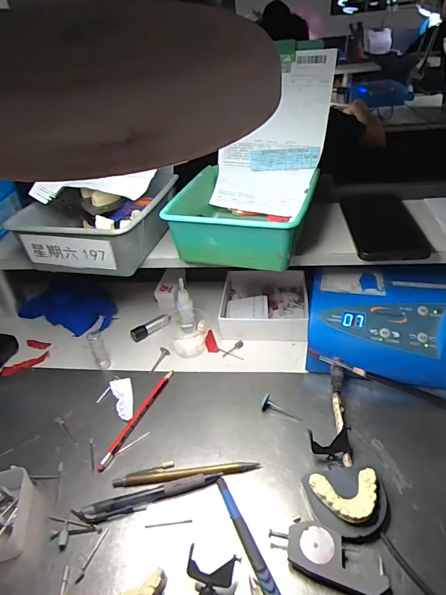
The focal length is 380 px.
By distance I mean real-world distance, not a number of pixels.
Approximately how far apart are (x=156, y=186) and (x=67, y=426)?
1.009 ft

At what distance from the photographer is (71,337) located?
1.859ft

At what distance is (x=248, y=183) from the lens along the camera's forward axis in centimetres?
55.2

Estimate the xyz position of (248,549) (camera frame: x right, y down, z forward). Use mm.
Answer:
(21, 214, 325)

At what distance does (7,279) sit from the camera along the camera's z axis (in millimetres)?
565

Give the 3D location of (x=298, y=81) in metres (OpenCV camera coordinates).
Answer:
(0.097, -0.278, 0.497)

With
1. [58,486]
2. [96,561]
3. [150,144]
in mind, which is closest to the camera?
[150,144]

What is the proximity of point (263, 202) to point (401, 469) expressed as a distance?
367mm

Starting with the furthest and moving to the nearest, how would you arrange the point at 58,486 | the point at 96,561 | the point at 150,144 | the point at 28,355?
the point at 28,355 → the point at 58,486 → the point at 96,561 → the point at 150,144

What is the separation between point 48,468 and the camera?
0.40 m

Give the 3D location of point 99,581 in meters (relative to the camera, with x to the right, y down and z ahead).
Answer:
(-0.104, 0.238, 0.323)

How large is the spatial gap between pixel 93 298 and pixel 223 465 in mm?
357

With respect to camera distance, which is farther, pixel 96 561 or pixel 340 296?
pixel 340 296

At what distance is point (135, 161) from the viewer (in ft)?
0.53

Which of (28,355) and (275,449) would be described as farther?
(28,355)

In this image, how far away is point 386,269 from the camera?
1.729 ft

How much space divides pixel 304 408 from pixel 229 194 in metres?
0.31

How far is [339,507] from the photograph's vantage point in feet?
1.10

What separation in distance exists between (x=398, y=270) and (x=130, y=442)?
1.330ft

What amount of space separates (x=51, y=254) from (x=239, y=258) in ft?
0.72

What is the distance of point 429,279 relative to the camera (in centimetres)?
50.5

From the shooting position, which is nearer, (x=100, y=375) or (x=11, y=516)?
(x=11, y=516)

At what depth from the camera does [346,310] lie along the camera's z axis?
0.47 m
